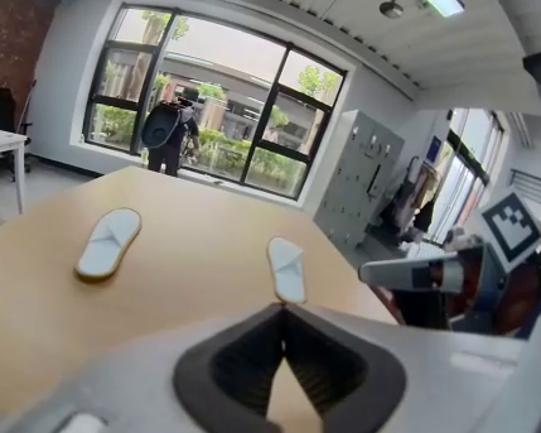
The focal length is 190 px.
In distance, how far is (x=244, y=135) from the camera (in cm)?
237.5

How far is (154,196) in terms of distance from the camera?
1.993ft

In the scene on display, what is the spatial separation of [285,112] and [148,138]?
1.71 metres

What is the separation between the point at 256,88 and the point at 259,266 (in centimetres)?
245.1

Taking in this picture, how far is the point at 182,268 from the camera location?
36.2cm

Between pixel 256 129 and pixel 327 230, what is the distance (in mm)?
1595

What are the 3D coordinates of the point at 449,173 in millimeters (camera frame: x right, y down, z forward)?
(3960, -922, 3193)

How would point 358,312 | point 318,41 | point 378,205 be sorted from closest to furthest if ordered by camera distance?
point 358,312 < point 318,41 < point 378,205

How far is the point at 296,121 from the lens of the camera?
2397mm

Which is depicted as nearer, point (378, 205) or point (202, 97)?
point (202, 97)

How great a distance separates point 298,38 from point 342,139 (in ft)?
4.56

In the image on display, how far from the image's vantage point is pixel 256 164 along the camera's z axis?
8.398 feet

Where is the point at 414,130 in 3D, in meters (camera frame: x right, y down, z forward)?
(2.256, -1.337, 2.386)

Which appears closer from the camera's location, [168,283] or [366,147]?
[168,283]

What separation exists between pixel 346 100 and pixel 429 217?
2.43m

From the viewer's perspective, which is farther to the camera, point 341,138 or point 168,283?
point 341,138

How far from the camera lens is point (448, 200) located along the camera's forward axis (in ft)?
11.41

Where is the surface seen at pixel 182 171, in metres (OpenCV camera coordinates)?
(-1.121, -0.572, 2.246)

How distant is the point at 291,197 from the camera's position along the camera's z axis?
283.8 centimetres

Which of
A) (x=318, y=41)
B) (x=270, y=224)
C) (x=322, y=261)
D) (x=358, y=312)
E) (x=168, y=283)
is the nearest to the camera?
(x=168, y=283)

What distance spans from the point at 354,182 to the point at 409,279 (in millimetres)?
2229

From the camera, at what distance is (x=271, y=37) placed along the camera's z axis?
1870mm

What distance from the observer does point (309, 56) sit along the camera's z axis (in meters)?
2.03
